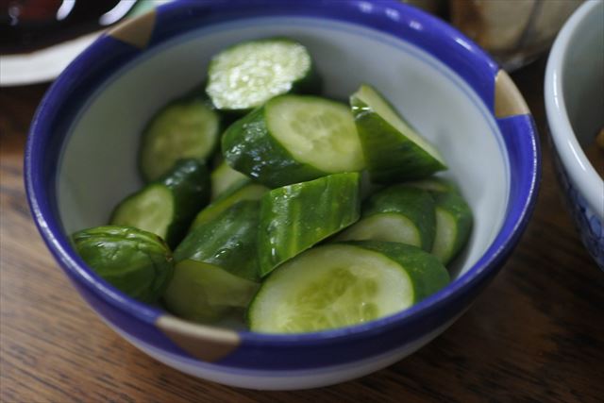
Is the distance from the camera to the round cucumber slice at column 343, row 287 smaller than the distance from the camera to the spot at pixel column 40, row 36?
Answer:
Yep
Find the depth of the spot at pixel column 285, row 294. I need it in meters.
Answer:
Maybe 0.253 meters.
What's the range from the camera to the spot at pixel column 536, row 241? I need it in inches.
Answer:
Depth: 11.7 inches.
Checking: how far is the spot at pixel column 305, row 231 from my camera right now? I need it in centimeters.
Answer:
Looks like 25.7 centimeters.
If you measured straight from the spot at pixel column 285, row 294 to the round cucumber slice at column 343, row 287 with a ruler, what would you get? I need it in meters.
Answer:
Around 0.014 meters.
